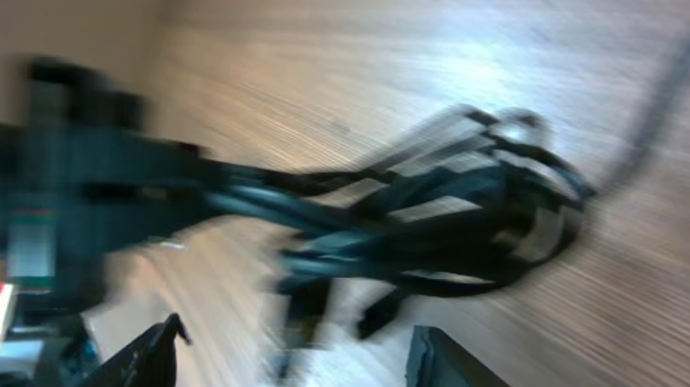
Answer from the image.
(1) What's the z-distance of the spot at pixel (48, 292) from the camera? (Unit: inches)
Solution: 6.2 inches
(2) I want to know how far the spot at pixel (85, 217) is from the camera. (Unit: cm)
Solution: 15.8 centimeters
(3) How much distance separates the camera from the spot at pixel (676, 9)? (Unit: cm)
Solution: 24.3 centimeters
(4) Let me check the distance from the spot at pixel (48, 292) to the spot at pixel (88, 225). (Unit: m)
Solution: 0.028 meters
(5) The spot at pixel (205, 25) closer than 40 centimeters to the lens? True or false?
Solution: False
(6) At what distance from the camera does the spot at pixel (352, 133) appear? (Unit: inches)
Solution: 15.2 inches
